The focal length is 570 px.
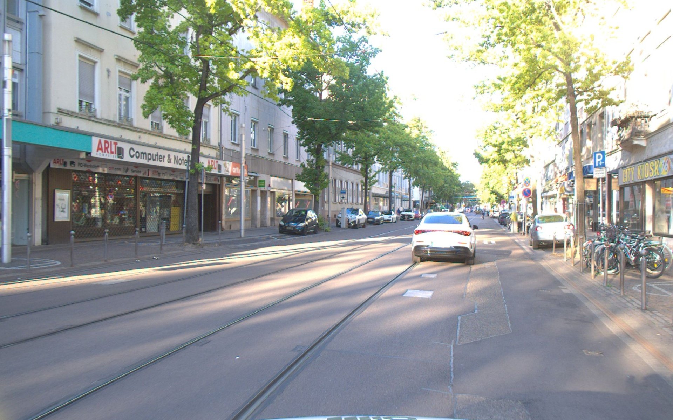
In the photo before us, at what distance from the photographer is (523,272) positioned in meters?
14.5

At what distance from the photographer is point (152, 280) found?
12.3m

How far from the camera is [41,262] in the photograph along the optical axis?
16.0 m

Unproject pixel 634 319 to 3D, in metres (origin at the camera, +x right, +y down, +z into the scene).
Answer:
(4.41, 1.62, 8.54)

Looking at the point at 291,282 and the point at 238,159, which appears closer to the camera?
the point at 291,282

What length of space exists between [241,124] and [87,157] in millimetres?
17812

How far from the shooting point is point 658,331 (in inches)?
300

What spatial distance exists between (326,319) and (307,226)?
28.3 m

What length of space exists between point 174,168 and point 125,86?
4.18m

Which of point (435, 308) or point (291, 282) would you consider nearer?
point (435, 308)

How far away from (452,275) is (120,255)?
11.3 metres

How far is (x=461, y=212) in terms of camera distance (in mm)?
17348

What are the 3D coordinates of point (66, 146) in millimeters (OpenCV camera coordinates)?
(-9264, -1926, 19048)

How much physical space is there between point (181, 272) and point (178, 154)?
14008 millimetres

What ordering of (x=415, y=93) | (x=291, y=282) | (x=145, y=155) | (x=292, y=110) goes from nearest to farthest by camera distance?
1. (x=291, y=282)
2. (x=145, y=155)
3. (x=292, y=110)
4. (x=415, y=93)

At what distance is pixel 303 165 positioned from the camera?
42940mm

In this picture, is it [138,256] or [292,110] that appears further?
[292,110]

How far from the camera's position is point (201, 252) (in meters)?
20.9

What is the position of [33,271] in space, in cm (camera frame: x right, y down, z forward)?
(-785, 156, 1439)

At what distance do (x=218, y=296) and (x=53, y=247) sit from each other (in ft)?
43.4

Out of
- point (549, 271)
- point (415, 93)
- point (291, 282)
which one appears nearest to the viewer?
point (291, 282)

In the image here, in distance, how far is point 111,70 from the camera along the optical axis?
24.9 meters

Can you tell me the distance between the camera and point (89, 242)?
23110 mm
